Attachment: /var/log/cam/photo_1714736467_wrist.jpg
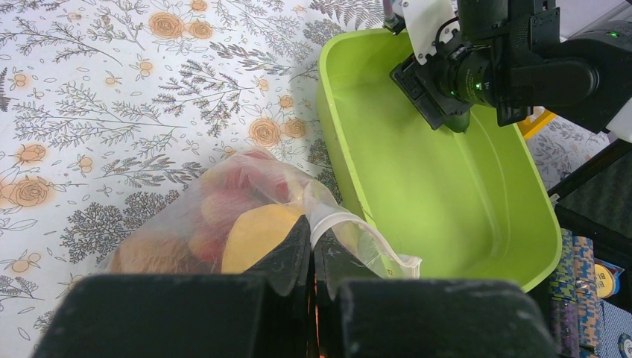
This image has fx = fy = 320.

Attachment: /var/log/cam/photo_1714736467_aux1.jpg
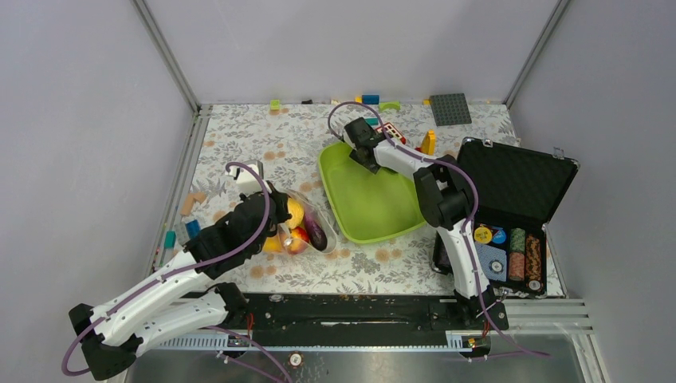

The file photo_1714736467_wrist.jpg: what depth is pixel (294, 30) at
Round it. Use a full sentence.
Pixel (294, 30) has a depth from the camera of 0.46 metres.

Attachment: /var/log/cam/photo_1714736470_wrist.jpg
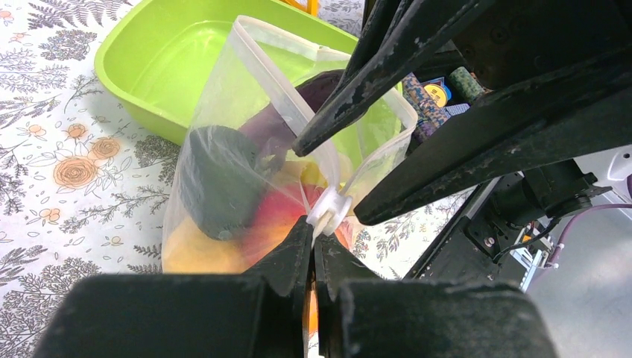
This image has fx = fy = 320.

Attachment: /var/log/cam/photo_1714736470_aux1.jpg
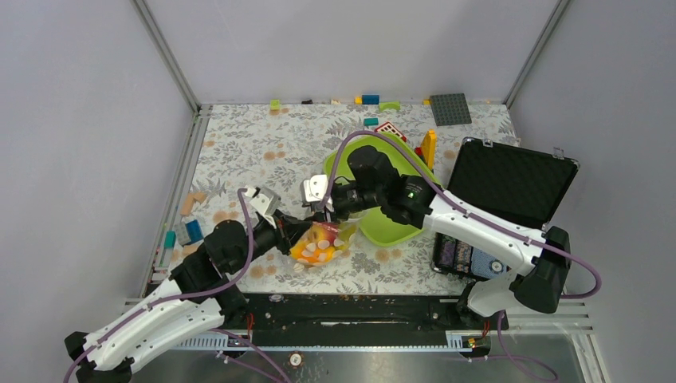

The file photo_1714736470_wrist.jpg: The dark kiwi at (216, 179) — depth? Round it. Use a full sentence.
The scene depth at the dark kiwi at (216, 179) is 0.17 metres.

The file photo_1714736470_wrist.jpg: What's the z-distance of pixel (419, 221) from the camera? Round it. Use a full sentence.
Pixel (419, 221) appears at a camera distance of 0.46 metres.

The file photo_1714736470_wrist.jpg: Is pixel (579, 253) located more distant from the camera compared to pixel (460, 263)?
yes

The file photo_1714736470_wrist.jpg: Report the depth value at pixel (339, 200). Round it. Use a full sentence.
The distance between the lens and pixel (339, 200) is 0.12 metres.

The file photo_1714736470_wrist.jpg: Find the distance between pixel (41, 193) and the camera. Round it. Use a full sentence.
Relative to the camera, pixel (41, 193) sits at a depth of 0.32 metres.

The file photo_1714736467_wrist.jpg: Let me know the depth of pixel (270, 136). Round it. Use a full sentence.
The distance from the camera to pixel (270, 136) comes out to 0.40 metres.

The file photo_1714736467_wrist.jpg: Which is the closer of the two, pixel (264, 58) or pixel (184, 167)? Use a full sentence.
Between pixel (184, 167) and pixel (264, 58), the nearer to the camera turns out to be pixel (184, 167).

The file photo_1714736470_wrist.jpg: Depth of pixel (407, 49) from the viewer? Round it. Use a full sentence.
Pixel (407, 49) appears at a camera distance of 0.08 metres.

